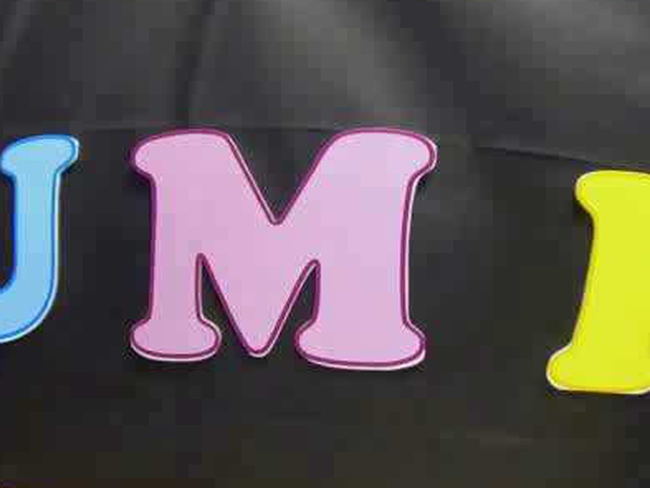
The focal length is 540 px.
Looking at pixel (x=85, y=485) and pixel (x=586, y=346), the one further back is pixel (x=85, y=485).
The distance between the lens and pixel (x=278, y=296) is 22 inches.
Pixel (x=245, y=139) is at a depth of 22 inches.
Looking through the camera, pixel (x=513, y=278) is about 21 inches away.
Along the camera's viewing axis, pixel (x=73, y=315) is 23 inches out.
The distance of pixel (x=513, y=278) from pixel (x=586, y=346) is about 5 inches.
Judging by eye, pixel (x=457, y=468) is 21 inches from the camera.
